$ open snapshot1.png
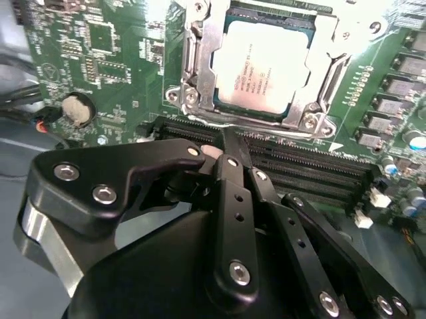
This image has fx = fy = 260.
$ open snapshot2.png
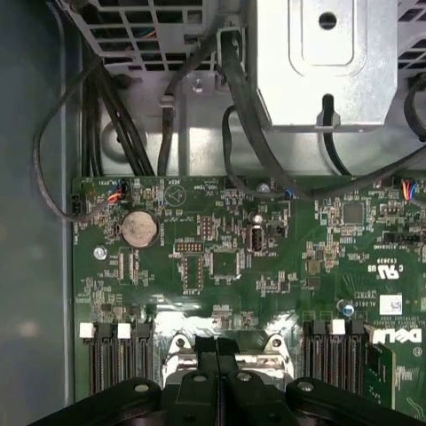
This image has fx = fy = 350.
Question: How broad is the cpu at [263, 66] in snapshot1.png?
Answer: 0.049 m

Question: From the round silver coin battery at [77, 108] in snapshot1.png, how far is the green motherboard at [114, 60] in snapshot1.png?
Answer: 0.045 m

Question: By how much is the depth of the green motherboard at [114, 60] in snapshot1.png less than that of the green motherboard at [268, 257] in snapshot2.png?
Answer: 0.047 m

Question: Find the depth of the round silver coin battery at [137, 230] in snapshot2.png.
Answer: 0.200 m

